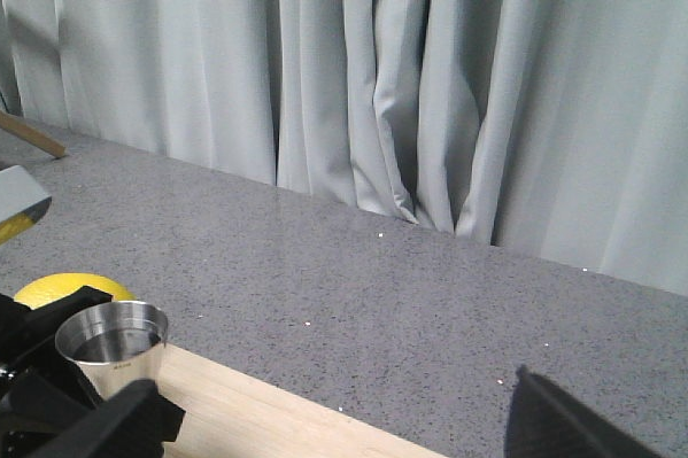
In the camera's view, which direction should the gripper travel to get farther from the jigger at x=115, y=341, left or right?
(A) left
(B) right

B

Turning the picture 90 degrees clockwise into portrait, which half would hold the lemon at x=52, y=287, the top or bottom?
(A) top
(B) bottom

A

